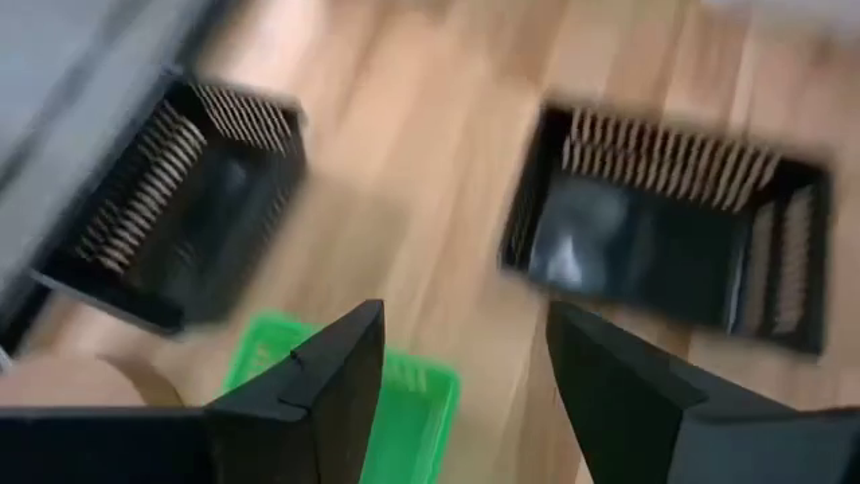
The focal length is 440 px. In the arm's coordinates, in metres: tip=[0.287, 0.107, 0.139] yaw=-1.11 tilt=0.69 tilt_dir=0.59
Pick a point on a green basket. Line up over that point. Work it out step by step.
Green basket: pixel (403, 393)
Where the gripper would land: (479, 365)
Error right in the picture ≈ -0.043 m
Error up in the picture ≈ -0.015 m
Picture right, in the arm's axes = (cos(yaw), sin(yaw)) = (cos(-1.11), sin(-1.11)) = (0.445, -0.896)
Picture up, in the arm's axes = (-sin(yaw), cos(yaw)) = (0.896, 0.445)
Move = error right × picture right + error up × picture up = -0.043 × (0.445, -0.896) + (-0.015) × (0.896, 0.445) = (-0.033, 0.032) m
Goal = tip + move = (0.287, 0.107) + (-0.033, 0.032) = (0.254, 0.139) m
Length of the move = √((-0.033)² + 0.032²) = 0.046 m
Already lined up (within 0.02 m)? 0.046 ≥ 0.02, so no
